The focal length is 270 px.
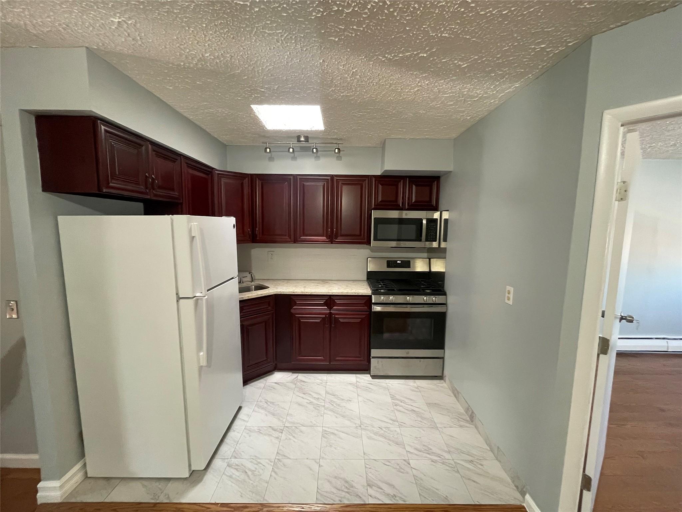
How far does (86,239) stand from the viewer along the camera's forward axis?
151cm

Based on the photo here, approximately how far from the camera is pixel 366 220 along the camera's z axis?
3125mm

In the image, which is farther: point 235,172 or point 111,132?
point 235,172

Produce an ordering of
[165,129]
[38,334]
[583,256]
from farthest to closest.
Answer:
[165,129] → [38,334] → [583,256]

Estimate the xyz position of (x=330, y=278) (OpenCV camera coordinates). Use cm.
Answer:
(-14, 29, 346)

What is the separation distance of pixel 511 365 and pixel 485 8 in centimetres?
186

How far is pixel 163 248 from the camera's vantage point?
59.8 inches

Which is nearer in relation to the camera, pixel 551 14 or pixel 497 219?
pixel 551 14

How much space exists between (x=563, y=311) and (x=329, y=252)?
2.46m

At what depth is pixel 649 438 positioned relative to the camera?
2055 mm

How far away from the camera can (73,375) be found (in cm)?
163

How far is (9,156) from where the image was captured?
1366mm

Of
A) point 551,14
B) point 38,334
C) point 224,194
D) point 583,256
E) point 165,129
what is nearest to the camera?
point 551,14

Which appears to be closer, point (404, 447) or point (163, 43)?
point (163, 43)

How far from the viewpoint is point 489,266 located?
6.53 ft

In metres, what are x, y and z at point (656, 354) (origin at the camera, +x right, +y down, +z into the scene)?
(4.01, 1.25, 3.44)

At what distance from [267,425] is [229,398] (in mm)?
396

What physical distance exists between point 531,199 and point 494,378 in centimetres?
125

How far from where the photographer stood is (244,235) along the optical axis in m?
3.02

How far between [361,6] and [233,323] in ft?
6.85

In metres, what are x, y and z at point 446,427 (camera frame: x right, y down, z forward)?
(0.85, 1.38, 2.18)

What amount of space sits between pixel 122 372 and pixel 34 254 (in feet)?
2.59

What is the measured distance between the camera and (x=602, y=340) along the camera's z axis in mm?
1289
